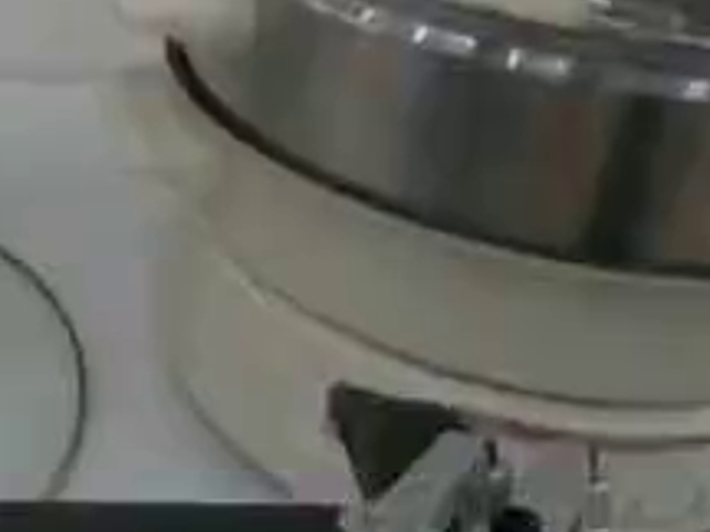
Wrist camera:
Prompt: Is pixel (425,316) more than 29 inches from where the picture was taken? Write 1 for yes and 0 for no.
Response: 0

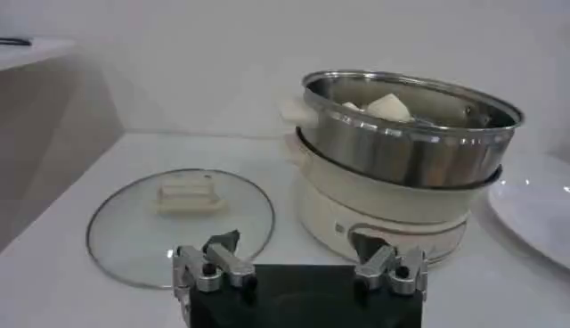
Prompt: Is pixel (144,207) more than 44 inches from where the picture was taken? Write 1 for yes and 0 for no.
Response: 0

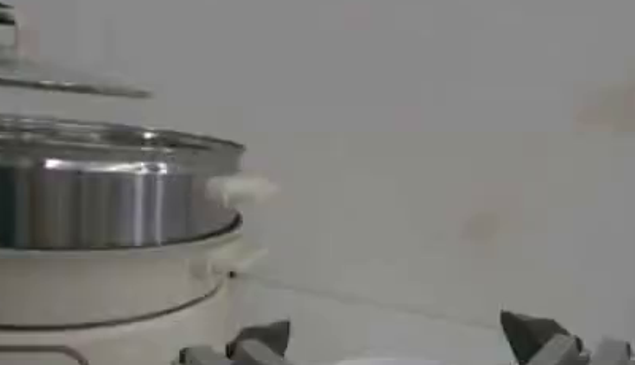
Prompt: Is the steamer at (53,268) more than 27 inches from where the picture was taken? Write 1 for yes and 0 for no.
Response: 0

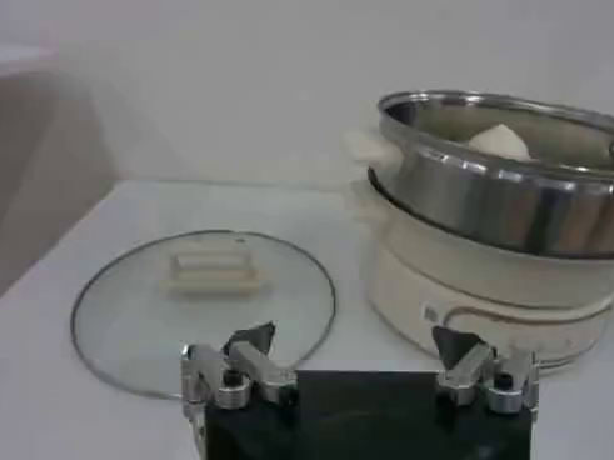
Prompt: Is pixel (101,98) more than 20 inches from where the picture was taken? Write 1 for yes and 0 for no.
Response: 1

